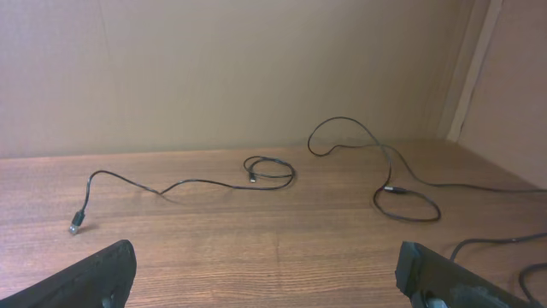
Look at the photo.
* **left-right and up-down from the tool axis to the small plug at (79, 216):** 268 mm to the left and 167 mm down
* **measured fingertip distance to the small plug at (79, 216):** 395 mm
